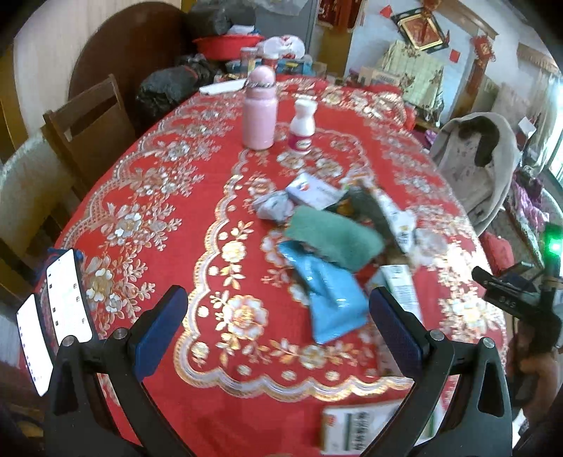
Prompt: With one ping from a sonar on the camera, would it pick up the echo off the blue pouch after the one off the pink flask?
Response: no

Prompt: Which of the pink flask or the blue pouch could the wrist camera touch with a longer straight move?
Response: the pink flask

